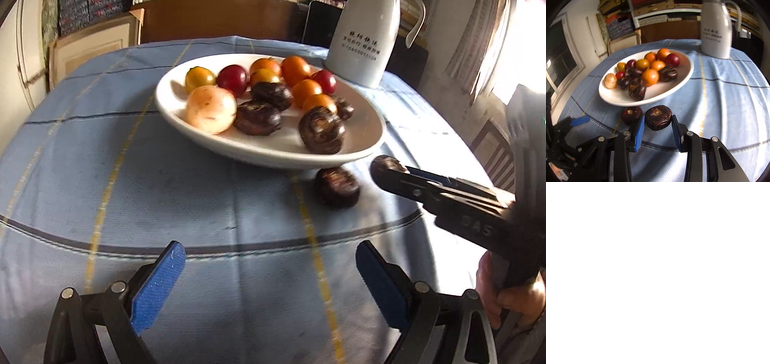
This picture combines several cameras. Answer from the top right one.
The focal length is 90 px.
distance camera point (610, 124)
In cm, please. Digits only. -> 15.3
Tell me the distance from the camera to the dark fruit near (658, 118). In cm, please. Digits only. -> 11.4
Which lies at a shorter distance from the camera: point (620, 46) or point (603, 83)? -> point (603, 83)
